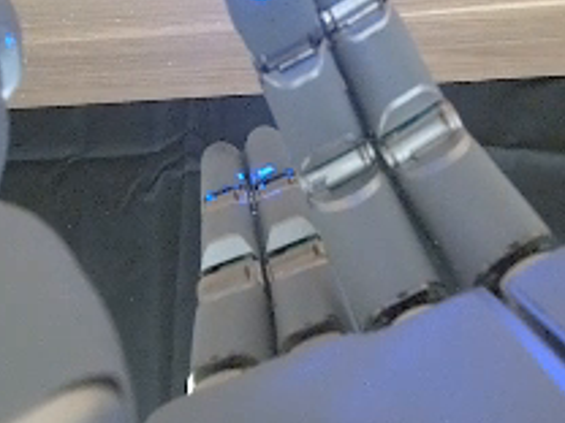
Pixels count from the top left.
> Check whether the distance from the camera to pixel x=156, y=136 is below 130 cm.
yes
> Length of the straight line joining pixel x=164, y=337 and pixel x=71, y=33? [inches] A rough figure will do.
around 10 in
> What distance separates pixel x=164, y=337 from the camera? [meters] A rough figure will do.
around 0.56 m
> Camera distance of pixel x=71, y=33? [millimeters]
around 421 mm
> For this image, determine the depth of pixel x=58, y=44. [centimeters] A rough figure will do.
around 44 cm
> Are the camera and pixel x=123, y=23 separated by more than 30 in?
no
